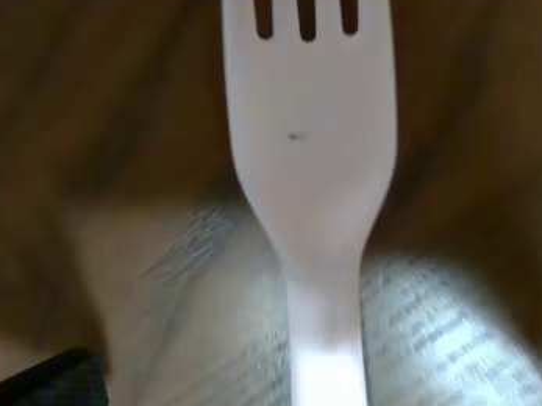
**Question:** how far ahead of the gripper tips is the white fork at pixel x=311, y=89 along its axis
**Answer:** In the gripper's forward direction, the gap from the tips to the white fork at pixel x=311, y=89 measures 0.3 inches.

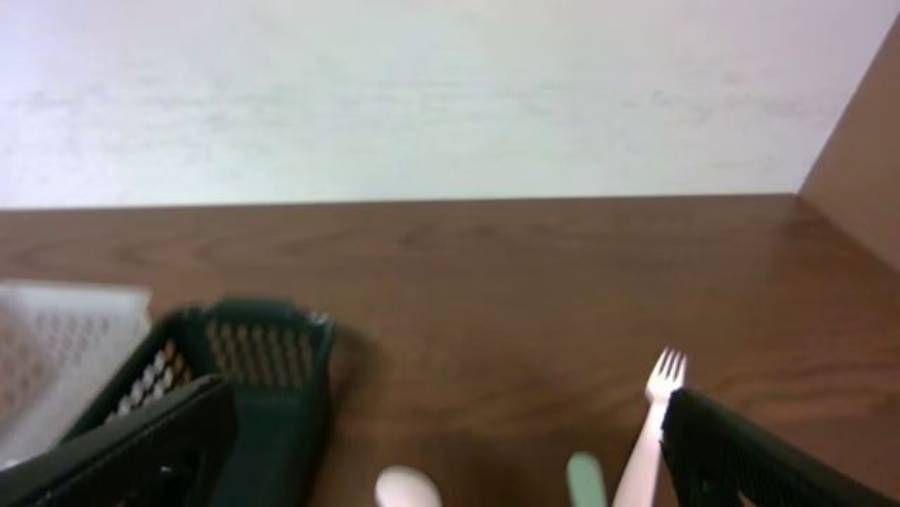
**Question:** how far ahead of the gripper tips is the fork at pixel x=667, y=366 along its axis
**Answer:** In the gripper's forward direction, the gap from the tips to the fork at pixel x=667, y=366 measures 9.7 inches.

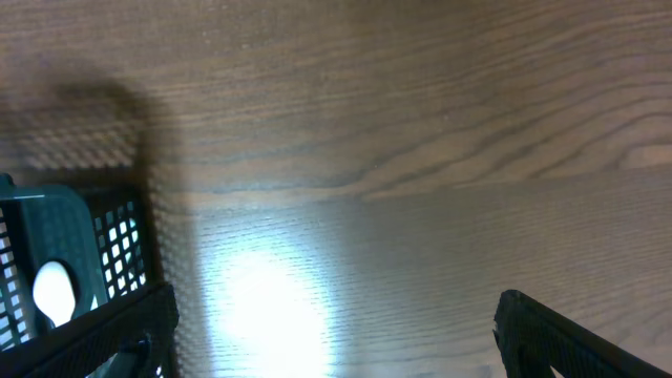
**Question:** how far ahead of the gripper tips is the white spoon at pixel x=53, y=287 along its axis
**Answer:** In the gripper's forward direction, the gap from the tips to the white spoon at pixel x=53, y=287 measures 6.2 inches.

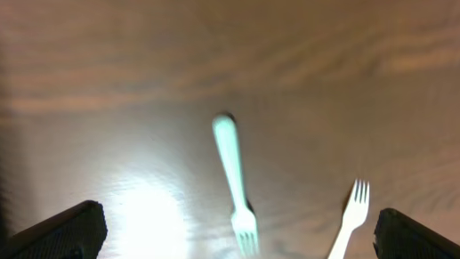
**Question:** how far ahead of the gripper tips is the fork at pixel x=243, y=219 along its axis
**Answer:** In the gripper's forward direction, the gap from the tips to the fork at pixel x=243, y=219 measures 7.2 inches.

